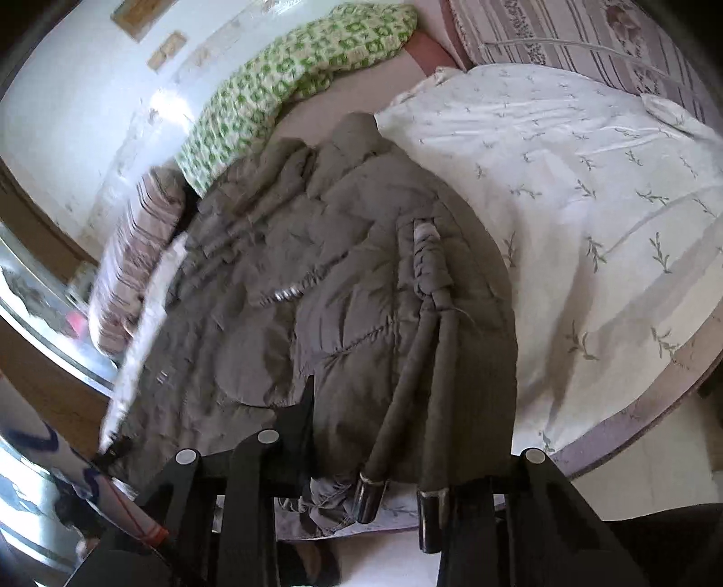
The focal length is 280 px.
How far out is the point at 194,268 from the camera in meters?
0.397

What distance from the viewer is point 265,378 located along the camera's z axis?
0.529ft

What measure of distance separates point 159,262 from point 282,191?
28.78 inches

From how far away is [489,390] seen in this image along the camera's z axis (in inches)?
3.11

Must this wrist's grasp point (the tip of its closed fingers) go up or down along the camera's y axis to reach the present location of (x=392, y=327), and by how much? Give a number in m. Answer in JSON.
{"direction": "up", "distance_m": 0.030}

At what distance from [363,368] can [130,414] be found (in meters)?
0.405

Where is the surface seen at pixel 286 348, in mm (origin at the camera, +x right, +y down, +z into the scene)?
(-45, 24, 171)

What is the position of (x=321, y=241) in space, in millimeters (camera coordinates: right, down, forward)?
(-30, -58, 227)

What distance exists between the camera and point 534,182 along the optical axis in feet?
0.510

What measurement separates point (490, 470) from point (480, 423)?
0.015 meters

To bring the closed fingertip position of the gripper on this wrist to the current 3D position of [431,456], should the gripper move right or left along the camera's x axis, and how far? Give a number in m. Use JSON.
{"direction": "right", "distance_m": 0.018}

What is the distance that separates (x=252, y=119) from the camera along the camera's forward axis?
50.5 centimetres

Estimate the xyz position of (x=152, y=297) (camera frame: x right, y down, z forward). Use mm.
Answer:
(-702, -45, 759)

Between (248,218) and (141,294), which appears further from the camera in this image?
(141,294)

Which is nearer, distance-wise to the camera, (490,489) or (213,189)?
(490,489)

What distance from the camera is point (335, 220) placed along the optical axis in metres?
0.232

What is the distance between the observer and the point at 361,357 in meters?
0.105

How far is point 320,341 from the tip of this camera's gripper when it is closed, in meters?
0.031

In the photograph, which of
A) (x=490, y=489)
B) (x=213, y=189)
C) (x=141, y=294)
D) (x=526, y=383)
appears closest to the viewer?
(x=490, y=489)

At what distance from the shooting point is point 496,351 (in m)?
0.087

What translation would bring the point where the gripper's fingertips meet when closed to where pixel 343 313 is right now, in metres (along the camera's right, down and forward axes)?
(-0.008, -0.035, 0.011)

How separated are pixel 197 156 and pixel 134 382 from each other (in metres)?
0.613

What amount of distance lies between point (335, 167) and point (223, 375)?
0.269 meters

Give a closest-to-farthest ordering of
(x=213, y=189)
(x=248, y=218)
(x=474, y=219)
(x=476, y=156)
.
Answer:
(x=474, y=219), (x=476, y=156), (x=248, y=218), (x=213, y=189)

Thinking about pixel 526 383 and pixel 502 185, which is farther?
pixel 502 185

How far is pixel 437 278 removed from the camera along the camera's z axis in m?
0.105

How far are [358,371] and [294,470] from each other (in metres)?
0.044
